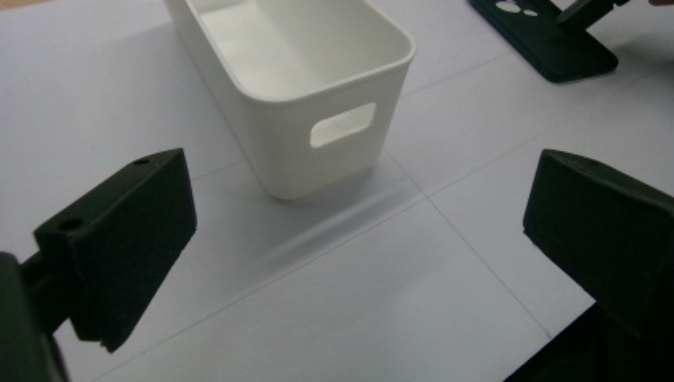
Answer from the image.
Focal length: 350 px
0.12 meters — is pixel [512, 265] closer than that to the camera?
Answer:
no
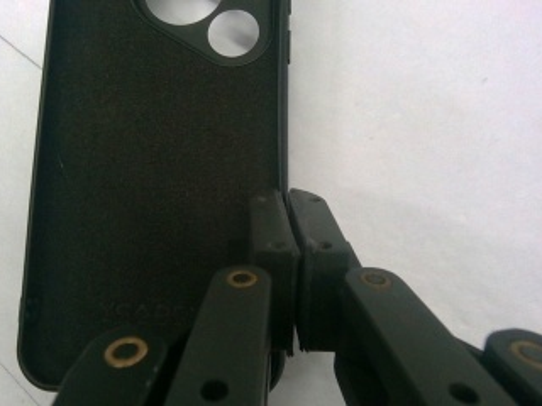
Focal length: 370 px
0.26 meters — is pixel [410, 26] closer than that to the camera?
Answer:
yes
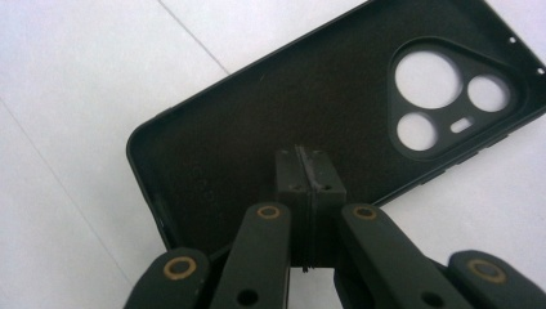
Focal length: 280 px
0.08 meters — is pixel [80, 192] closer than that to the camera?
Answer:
no
